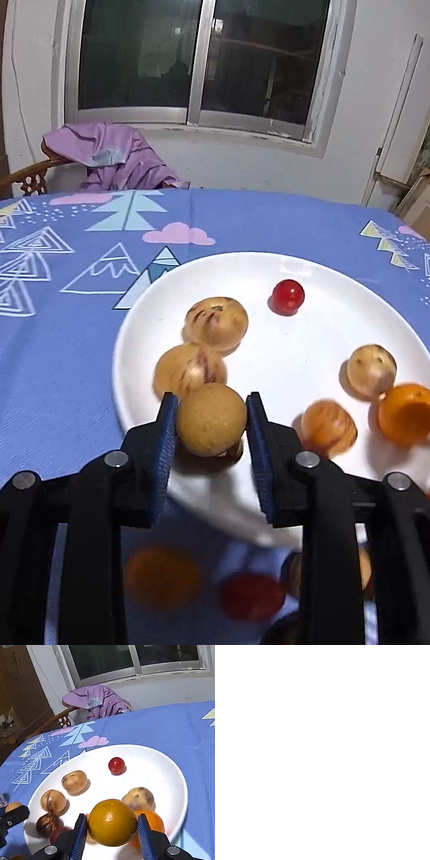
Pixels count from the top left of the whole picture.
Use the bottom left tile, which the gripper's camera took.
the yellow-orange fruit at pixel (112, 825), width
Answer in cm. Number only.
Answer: 3.5
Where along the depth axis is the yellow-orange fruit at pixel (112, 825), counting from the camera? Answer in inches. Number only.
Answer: 4.4
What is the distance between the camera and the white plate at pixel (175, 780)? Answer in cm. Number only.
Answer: 23.6
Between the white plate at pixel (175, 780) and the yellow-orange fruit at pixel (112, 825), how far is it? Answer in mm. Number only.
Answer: 156
